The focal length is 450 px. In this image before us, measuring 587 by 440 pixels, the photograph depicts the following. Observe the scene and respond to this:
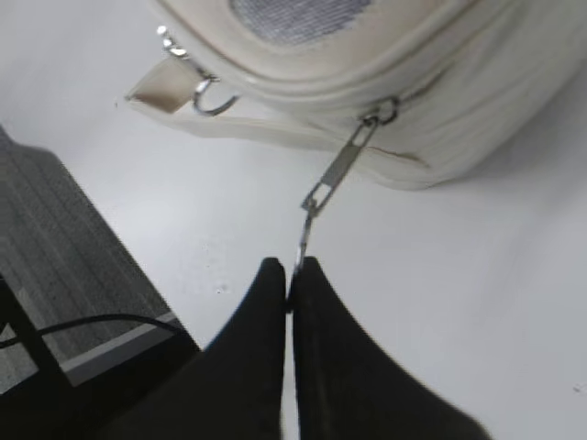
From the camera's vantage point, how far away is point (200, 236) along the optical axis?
0.765 ft

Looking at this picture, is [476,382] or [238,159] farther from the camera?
[238,159]

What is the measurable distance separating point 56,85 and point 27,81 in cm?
3.0

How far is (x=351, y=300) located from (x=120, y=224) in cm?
14.0

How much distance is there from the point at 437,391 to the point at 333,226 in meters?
0.08

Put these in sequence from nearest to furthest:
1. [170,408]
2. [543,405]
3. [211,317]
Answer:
[170,408]
[543,405]
[211,317]

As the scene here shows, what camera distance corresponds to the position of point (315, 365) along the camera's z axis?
0.240 ft

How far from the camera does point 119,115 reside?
269 millimetres

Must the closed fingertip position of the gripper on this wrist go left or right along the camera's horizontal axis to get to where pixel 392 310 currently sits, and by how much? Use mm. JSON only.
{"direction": "right", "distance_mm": 42}

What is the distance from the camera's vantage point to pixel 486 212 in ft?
0.60

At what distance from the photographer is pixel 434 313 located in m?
0.18

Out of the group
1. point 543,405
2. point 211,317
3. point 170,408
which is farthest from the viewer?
point 211,317

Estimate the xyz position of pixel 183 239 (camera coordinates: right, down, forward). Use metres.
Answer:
(-0.059, 0.019, 0.237)

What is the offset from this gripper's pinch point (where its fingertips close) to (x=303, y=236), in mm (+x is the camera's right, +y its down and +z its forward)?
(5, -10, 89)

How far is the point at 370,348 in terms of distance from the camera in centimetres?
7.8

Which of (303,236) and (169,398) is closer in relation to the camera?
(169,398)

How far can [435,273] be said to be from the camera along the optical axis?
0.609 ft

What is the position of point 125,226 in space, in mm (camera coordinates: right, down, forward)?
(-96, 13, 254)

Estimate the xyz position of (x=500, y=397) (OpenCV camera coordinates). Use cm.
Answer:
(7.7, 7.3, 17.0)

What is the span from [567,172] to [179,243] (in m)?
0.18

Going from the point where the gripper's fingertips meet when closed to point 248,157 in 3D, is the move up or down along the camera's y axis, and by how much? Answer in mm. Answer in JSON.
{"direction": "up", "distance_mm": 49}

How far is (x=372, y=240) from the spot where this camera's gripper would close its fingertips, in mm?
85

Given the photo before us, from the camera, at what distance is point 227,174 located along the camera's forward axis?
9.13 inches

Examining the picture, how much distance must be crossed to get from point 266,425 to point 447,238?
145 mm

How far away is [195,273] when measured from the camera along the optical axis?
0.758 ft

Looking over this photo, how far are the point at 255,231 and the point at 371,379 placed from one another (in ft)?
0.51

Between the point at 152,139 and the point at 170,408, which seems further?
the point at 152,139
